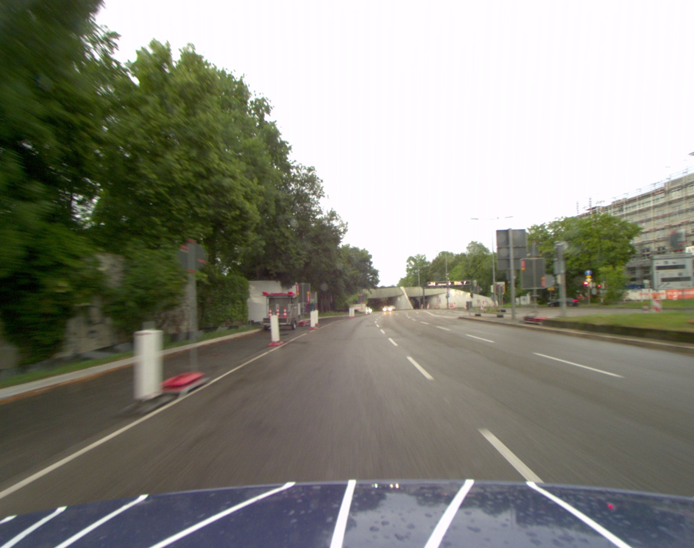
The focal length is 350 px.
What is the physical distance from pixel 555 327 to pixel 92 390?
1731 cm

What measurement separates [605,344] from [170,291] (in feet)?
49.3

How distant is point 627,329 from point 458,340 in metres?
5.99

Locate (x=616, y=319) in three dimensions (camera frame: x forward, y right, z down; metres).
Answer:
(14.66, 11.67, 2.02)

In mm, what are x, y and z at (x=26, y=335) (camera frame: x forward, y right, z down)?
(10795, -9889, 1920)

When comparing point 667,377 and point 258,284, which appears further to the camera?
point 258,284

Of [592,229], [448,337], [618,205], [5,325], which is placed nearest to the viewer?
[5,325]

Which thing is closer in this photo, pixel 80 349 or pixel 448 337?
pixel 80 349

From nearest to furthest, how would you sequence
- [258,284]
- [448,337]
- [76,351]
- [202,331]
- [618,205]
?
[76,351] < [448,337] < [202,331] < [258,284] < [618,205]

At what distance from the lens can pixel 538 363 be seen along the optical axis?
29.7 feet

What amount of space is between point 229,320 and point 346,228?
65.3ft

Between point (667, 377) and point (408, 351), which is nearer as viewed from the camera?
point (667, 377)

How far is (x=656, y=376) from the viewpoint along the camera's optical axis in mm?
7260

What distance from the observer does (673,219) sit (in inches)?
2321

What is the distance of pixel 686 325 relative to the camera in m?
12.0

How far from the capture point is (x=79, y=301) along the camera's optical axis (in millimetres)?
11089

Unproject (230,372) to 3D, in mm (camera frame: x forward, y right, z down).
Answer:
(8987, -3032, 2609)

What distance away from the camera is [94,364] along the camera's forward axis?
10.6 metres

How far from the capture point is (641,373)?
24.8 feet

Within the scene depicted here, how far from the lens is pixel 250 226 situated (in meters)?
19.0

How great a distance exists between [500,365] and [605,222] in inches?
2213

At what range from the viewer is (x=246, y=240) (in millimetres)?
18946

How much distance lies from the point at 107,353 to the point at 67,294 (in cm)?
273
